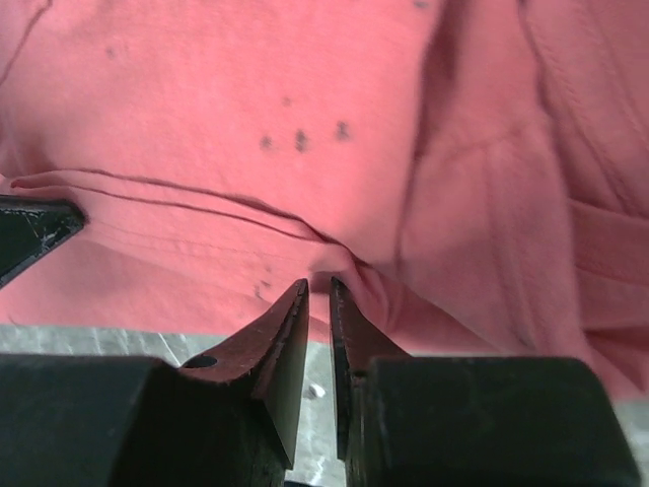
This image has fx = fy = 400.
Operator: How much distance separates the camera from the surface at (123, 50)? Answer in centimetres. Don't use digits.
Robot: Thirteen centimetres.
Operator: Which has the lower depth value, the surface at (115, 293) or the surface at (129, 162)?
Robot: The surface at (129, 162).
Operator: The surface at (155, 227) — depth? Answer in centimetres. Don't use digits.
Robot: Seventeen centimetres.
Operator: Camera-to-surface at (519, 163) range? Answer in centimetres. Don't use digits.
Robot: Ten centimetres.
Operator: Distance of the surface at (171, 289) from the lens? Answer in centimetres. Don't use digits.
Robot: Nineteen centimetres.
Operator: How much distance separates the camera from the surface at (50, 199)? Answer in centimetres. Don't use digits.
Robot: Nineteen centimetres.
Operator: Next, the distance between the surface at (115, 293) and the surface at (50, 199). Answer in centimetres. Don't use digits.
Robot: Six centimetres.
